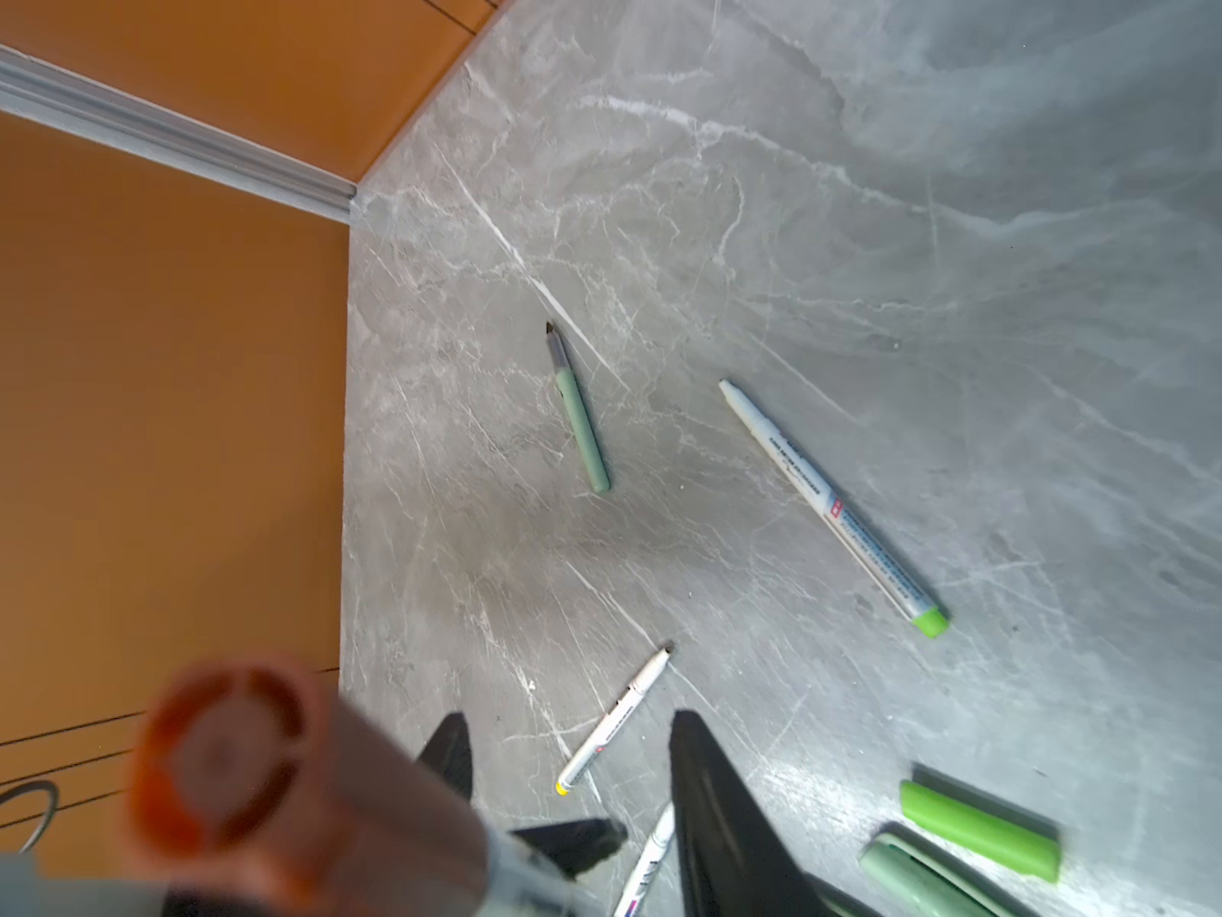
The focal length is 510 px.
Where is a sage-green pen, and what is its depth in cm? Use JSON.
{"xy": [568, 390], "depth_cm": 33.1}
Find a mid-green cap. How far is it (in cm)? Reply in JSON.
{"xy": [1011, 845], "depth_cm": 16.5}
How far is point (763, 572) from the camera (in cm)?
24.0
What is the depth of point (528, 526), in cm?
37.4
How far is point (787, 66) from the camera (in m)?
0.24
